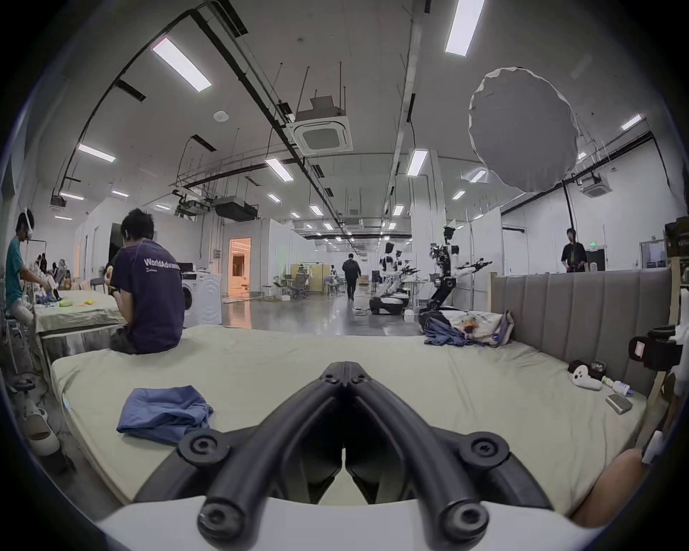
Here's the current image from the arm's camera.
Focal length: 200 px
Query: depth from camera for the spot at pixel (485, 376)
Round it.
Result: About 53 centimetres.
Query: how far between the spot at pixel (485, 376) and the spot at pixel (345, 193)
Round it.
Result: About 839 centimetres.
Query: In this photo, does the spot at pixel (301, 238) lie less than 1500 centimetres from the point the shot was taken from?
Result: Yes.
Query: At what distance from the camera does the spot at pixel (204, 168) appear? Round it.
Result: About 564 centimetres.
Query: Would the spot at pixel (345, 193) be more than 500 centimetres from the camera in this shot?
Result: Yes.
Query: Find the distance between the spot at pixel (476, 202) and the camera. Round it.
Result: About 666 centimetres.
